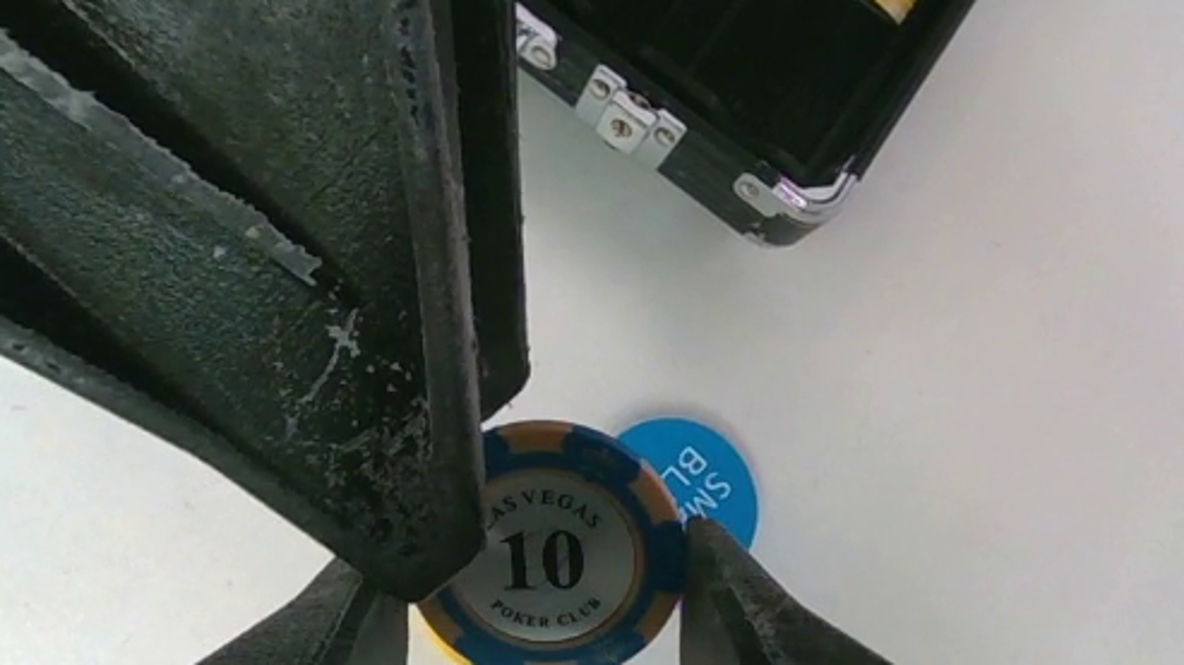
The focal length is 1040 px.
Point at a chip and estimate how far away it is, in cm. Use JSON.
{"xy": [563, 598], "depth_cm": 14.4}
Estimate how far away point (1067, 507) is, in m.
0.319
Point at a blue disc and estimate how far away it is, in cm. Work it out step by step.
Pixel: (683, 447)
Edges: (657, 417), (754, 540)
Size in the image = √((754 − 657)² + (540 − 417)²) = 157 px
Physical size ≈ 4.4 cm
Depth = focal length × physical size / size in the image = 1040 × 4.4 / 157 = 29.1 cm
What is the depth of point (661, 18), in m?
0.288
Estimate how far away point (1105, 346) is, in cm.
33.0
